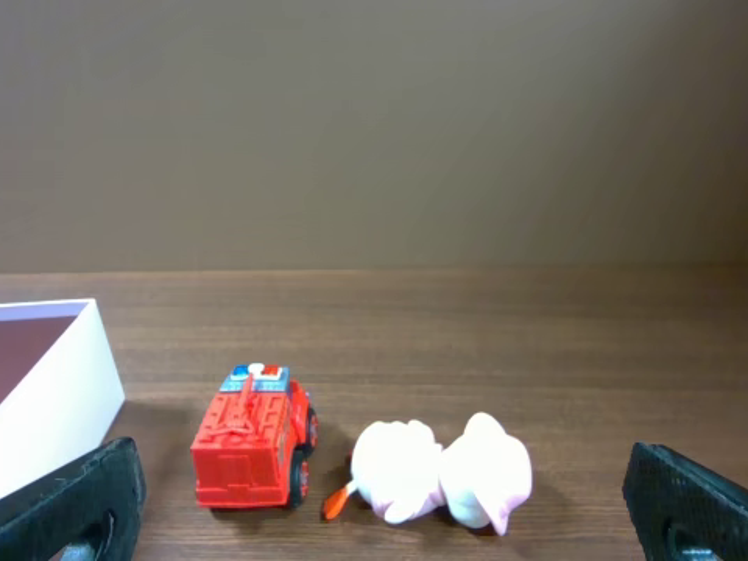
Which way would a fan aimed from the red toy fire truck at the white-pink plush toy push the air, right or left as seen by the camera? right
From the camera's view, the space between the red toy fire truck and the white-pink plush toy lies on which side of the red toy fire truck, left or right? right
